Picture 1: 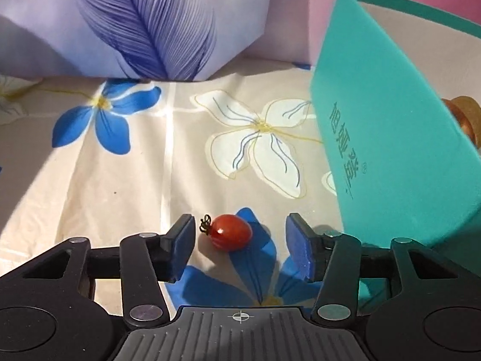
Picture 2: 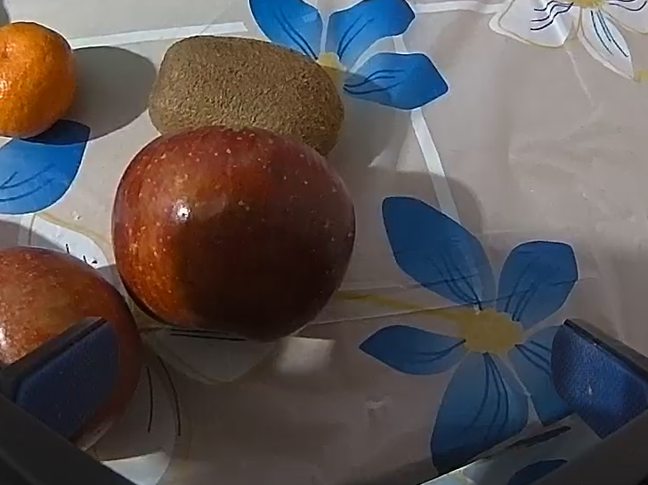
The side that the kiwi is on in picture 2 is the left.
